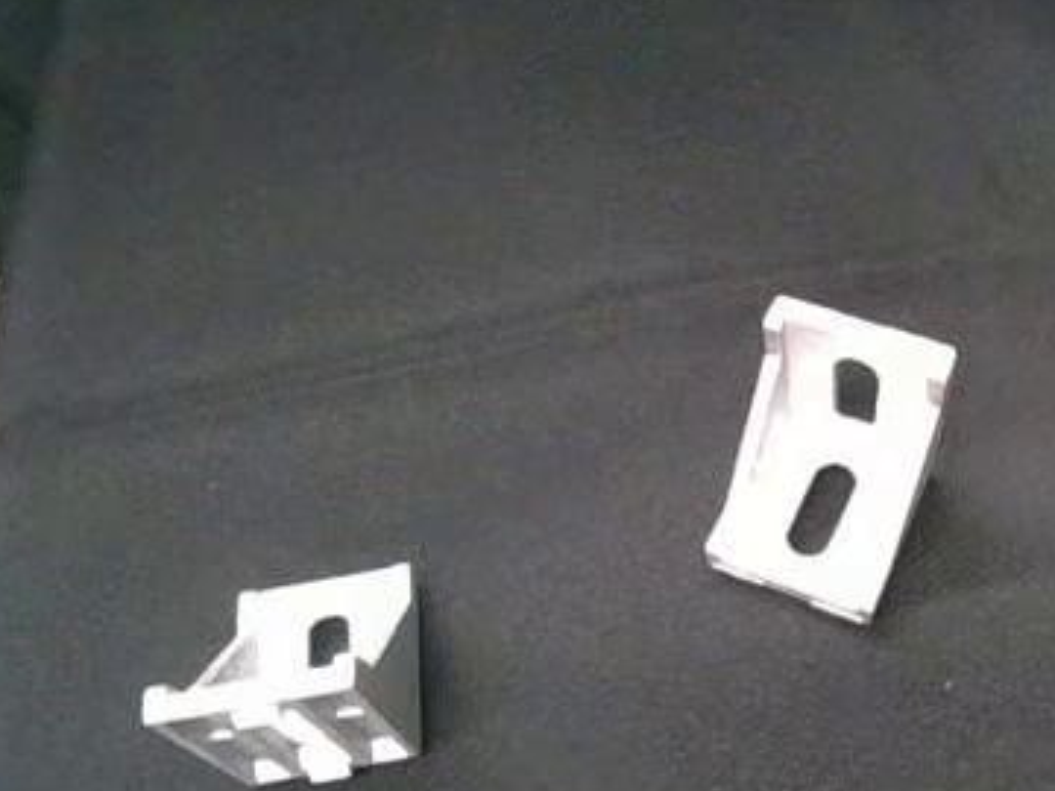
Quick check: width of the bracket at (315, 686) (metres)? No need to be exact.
0.05 m or so.
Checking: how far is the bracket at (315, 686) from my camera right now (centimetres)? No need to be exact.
Around 19 cm.
